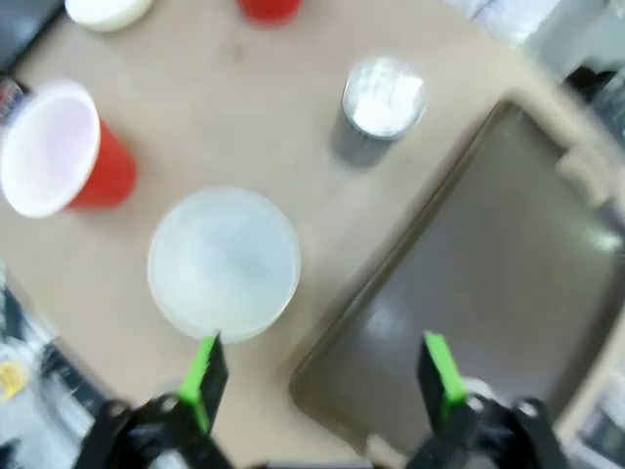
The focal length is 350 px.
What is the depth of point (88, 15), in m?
0.256
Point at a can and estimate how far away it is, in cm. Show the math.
Position in the image: (383, 103)
Opposite edges: (342, 102), (416, 122)
Apparent size = √((416 − 342)² + (122 − 102)²) = 77 px
Real size ≈ 4.6 cm
Distance from the camera = focal length × real size / apparent size = 350 × 4.6 / 77 = 20.9 cm
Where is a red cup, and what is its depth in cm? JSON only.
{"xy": [278, 15], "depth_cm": 30.1}
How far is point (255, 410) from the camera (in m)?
0.302
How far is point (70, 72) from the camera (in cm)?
29.7
